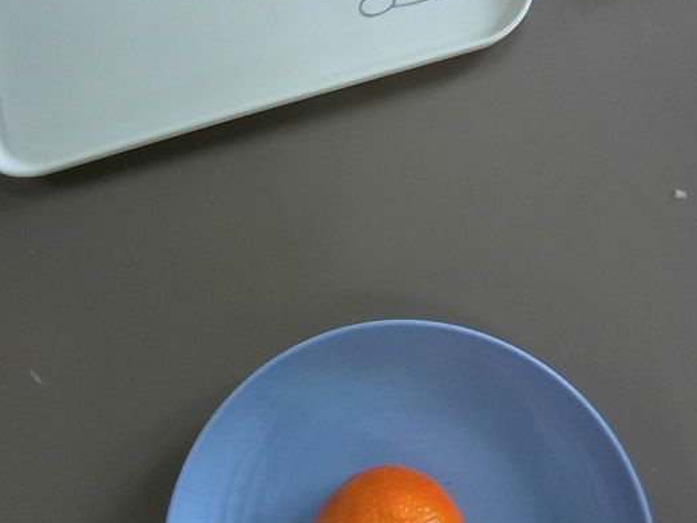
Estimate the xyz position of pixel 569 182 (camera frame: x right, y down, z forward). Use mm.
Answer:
(112, -40, 311)

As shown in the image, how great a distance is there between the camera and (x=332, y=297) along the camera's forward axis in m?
0.320

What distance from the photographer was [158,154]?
33.4 cm

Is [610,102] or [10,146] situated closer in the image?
[610,102]

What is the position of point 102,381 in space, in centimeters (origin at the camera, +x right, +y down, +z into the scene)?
(-12.9, 6.3, 33.1)

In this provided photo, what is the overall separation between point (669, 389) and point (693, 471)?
4.0 cm

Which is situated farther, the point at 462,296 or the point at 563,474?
the point at 462,296

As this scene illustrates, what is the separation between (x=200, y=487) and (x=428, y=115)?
214mm

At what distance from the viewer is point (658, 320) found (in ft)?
0.994

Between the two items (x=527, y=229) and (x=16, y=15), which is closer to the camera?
(x=527, y=229)

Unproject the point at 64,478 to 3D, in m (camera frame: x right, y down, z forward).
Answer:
(-0.147, 0.112, 0.329)

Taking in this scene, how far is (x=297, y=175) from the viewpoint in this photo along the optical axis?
326 mm

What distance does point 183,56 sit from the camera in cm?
33.4

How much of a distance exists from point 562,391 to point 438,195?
112mm

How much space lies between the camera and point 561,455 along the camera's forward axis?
0.286 metres

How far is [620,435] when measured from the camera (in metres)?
0.302

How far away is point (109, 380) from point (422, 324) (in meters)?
0.169

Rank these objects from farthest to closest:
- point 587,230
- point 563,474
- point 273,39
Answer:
point 273,39, point 587,230, point 563,474

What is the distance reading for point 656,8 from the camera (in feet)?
1.018

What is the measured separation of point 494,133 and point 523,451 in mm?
158

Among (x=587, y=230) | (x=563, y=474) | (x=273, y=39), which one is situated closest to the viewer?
(x=563, y=474)

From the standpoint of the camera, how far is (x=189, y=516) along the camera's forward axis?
29.1 centimetres

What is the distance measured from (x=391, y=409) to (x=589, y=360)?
101mm
